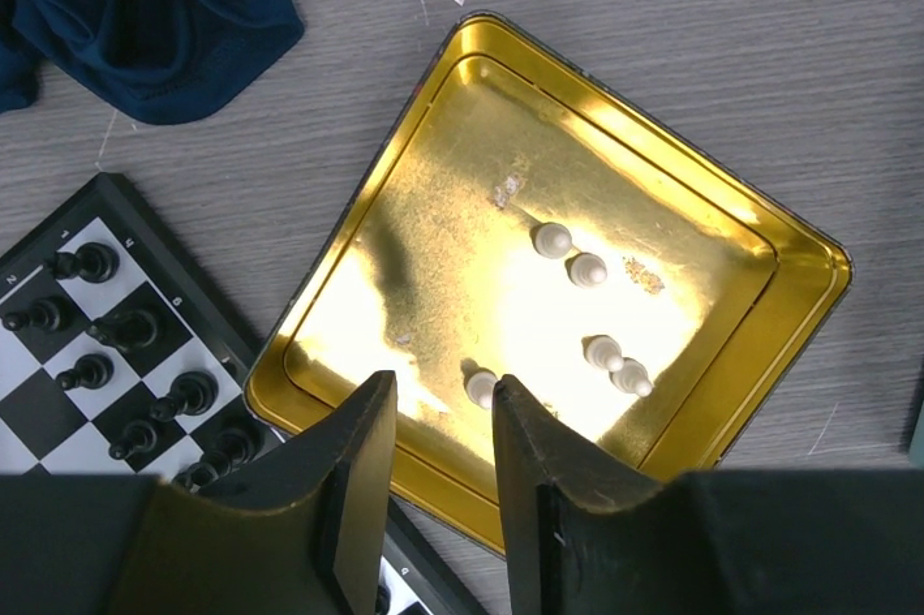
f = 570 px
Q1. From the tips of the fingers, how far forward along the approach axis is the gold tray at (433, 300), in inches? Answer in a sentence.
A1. The gold tray at (433, 300) lies ahead of the gripper tips, along the gripper axis, by 3.4 inches.

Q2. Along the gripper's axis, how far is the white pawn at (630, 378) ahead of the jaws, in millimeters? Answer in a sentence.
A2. The gripper's remaining advance to be level with the white pawn at (630, 378) is 55 millimeters.

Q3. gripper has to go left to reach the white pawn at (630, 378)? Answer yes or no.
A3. No

